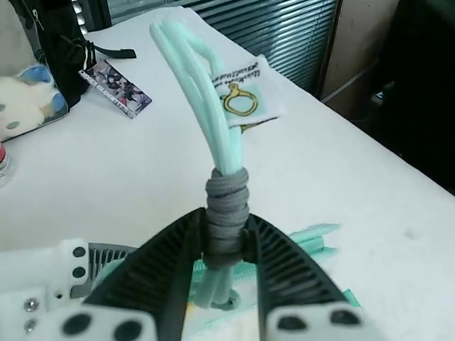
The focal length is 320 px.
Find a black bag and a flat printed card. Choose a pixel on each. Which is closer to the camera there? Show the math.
Black bag: pixel (53, 42), depth ~ 41.4 cm
Flat printed card: pixel (114, 85), depth ~ 46.6 cm
Depths: 41.4 < 46.6
Answer: black bag
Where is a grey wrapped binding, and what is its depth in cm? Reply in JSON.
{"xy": [226, 195], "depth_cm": 12.3}
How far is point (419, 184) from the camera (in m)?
0.44
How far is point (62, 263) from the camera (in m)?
0.16
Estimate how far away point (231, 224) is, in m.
0.12
